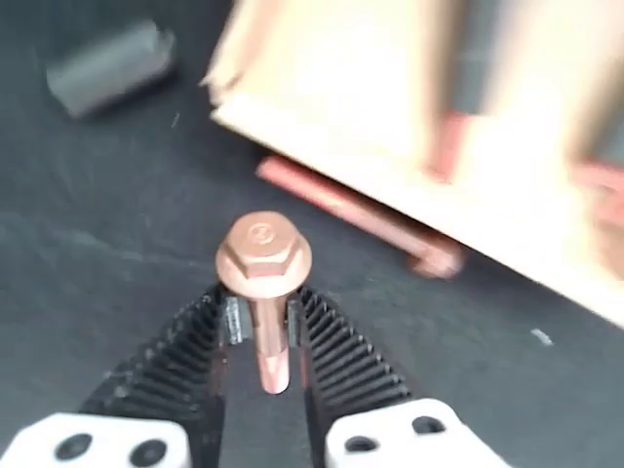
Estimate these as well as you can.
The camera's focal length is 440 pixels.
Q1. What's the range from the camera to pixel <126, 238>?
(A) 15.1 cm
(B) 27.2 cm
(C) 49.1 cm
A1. (A)

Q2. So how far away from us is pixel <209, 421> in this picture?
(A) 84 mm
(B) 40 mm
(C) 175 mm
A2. (A)

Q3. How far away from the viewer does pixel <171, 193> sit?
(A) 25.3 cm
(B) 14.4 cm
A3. (B)

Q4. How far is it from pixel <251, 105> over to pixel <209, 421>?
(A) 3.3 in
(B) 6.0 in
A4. (A)

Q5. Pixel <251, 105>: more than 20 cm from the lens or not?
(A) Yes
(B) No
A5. (B)

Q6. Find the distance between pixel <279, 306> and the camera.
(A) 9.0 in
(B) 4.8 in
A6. (B)

